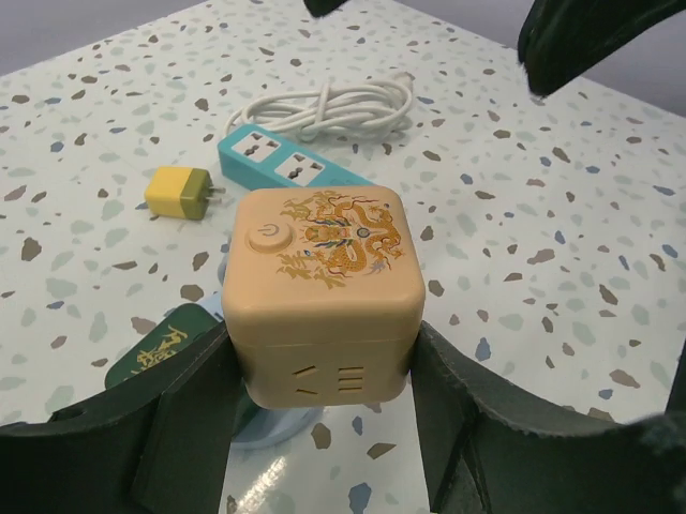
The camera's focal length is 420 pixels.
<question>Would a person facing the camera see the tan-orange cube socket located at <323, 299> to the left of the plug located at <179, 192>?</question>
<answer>yes</answer>
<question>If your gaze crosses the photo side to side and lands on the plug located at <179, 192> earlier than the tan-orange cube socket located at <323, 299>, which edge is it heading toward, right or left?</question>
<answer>right</answer>
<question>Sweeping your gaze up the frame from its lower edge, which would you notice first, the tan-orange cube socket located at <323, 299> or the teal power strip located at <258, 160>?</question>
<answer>the tan-orange cube socket</answer>
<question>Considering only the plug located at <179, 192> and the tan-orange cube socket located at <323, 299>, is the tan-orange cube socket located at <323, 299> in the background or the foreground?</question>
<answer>the foreground</answer>
